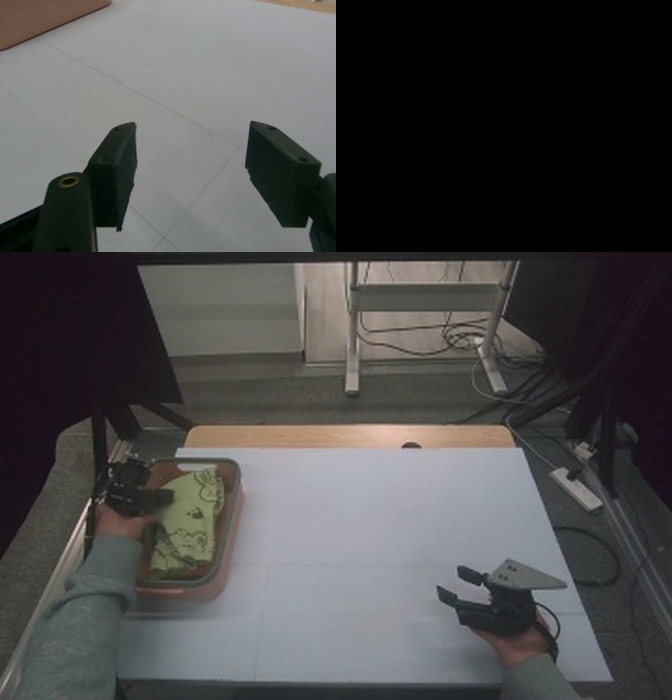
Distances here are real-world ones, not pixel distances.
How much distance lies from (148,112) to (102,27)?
0.755 feet

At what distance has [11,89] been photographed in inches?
11.07

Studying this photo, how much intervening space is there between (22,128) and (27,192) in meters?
0.081

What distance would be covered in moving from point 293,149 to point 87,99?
225 millimetres

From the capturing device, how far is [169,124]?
0.216m

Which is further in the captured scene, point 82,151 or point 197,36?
point 197,36

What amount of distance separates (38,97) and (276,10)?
1.216 feet

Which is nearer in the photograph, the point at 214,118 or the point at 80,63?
the point at 214,118

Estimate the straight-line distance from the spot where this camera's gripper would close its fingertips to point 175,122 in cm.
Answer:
10.5

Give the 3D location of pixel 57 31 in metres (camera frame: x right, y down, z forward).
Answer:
(-0.186, -0.158, 0.384)

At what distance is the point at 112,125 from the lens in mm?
222

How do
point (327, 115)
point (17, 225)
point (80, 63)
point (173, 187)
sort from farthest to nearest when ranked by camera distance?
point (80, 63)
point (327, 115)
point (173, 187)
point (17, 225)

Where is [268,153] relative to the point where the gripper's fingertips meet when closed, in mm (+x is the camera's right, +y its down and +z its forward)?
(27, 4, -29)

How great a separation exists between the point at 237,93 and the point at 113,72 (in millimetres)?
153

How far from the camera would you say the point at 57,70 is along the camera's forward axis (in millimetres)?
300

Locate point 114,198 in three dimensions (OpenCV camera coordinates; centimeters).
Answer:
(-1.7, 2.3, 7.3)

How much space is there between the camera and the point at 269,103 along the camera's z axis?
0.221 metres

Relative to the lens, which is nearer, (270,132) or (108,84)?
(270,132)

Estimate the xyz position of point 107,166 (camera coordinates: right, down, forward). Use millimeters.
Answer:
(-19, 13, 71)

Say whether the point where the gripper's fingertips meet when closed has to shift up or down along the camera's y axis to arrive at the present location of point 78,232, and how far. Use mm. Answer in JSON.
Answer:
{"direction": "down", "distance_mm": 17}

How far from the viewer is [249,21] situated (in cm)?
34.4

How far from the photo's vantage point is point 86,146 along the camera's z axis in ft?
0.679

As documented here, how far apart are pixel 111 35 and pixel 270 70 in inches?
9.49

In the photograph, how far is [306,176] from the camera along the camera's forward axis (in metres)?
0.069

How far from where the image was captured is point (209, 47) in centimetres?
30.4

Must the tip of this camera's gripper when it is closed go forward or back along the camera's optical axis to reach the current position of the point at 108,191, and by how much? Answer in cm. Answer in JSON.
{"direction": "back", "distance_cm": 4.0}

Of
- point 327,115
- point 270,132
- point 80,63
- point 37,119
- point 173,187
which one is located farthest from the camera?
point 80,63
